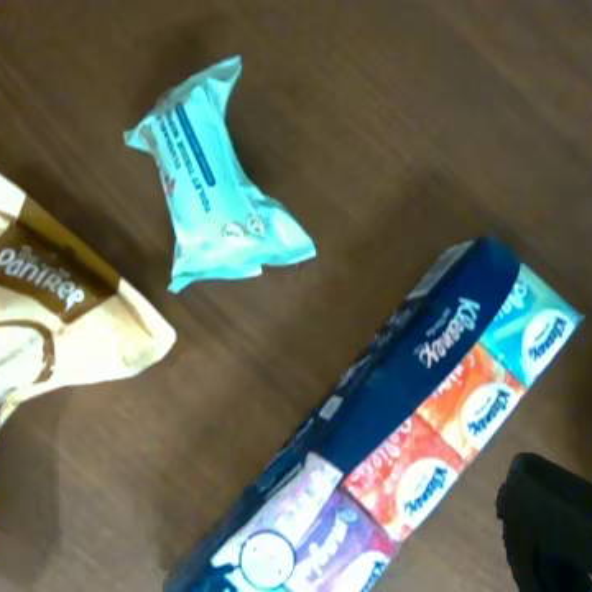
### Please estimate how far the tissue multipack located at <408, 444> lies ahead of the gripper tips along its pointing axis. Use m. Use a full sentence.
Counting only the direction the gripper points, the tissue multipack located at <408, 444> is ahead of the jaw tips by 0.143 m.

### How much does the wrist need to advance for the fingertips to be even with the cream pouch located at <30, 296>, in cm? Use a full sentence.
The remaining forward travel before the fingers are even with the cream pouch located at <30, 296> is 17.1 cm.

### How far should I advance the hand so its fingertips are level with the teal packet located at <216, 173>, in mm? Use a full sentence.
The forward offset of the teal packet located at <216, 173> from the gripper's fingertips along the tool axis is 211 mm.

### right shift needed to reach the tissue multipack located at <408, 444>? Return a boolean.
true

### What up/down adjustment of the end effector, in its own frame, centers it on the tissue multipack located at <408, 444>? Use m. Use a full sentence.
For the arm to point straight at the tissue multipack located at <408, 444>, its up/down shift in the gripper frame is 0.117 m down.

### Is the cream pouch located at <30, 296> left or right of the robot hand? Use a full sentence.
Relative to the gripper, the cream pouch located at <30, 296> is on the left.

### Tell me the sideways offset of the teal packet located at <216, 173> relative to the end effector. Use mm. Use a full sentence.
Relative to the jaws, the side-to-side position of the teal packet located at <216, 173> is 14 mm to the left.

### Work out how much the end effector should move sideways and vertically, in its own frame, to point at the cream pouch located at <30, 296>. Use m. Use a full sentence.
Aligning the claw with the cream pouch located at <30, 296> in the gripper's frame takes 0.108 m to the left and 0.046 m down.

